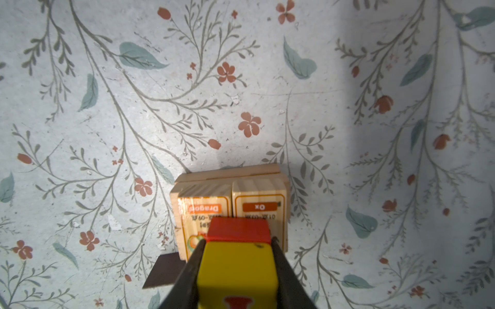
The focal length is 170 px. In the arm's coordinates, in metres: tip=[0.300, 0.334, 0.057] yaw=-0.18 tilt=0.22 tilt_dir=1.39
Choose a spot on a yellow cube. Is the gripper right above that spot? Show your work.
Yellow cube: at (238, 281)
Where the gripper would land: (236, 201)
Offset right in the picture ≈ 0.001 m
Offset up in the picture ≈ 0.013 m, ignoring height (the point only appears below the landing spot because of the viewpoint)
Picture right, in the arm's axes = (cos(yaw), sin(yaw)) = (cos(-0.18), sin(-0.18)) = (0.984, -0.179)
Picture up, in the arm's axes = (-sin(yaw), cos(yaw)) = (0.179, 0.984)
Move = offset right * picture right + offset up * picture up = 0.001 * (0.984, -0.179) + 0.013 * (0.179, 0.984) = (0.003, 0.013) m
Goal = tip + move = (0.300, 0.334) + (0.003, 0.013) = (0.303, 0.347) m
Length of the move = sqrt(0.003^2 + 0.013^2) = 0.013 m
Lined up (within 0.02 m)? 0.013 < 0.02, so yes
